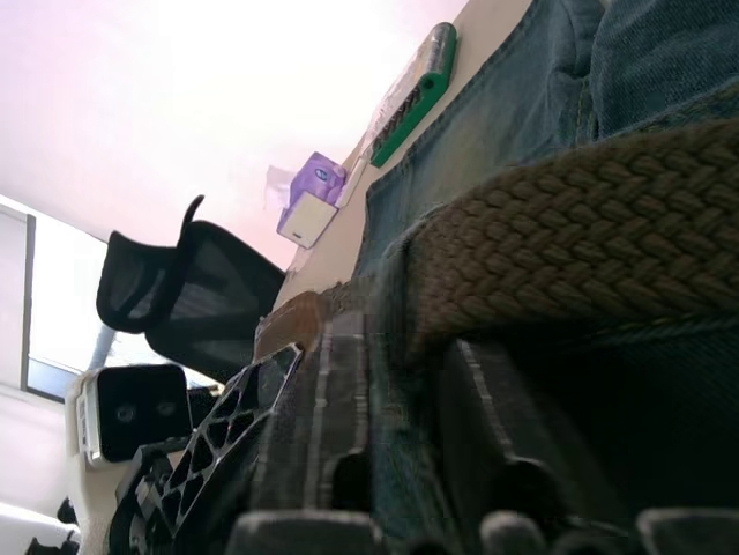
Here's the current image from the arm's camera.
- estimated depth of point (291, 109): 96cm
- point (333, 431) distance to camera: 6cm
- point (655, 208) camera depth: 7cm
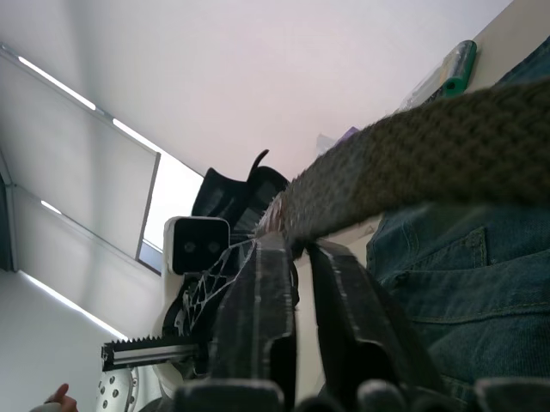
- estimated depth of point (532, 61): 34cm
- point (263, 184) distance to camera: 106cm
- point (239, 41) camera depth: 105cm
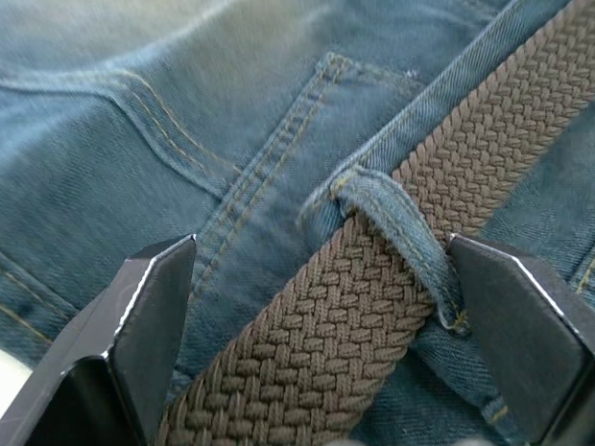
- estimated depth of point (129, 306): 6cm
- point (136, 57) distance to camera: 14cm
- point (58, 95) camera depth: 13cm
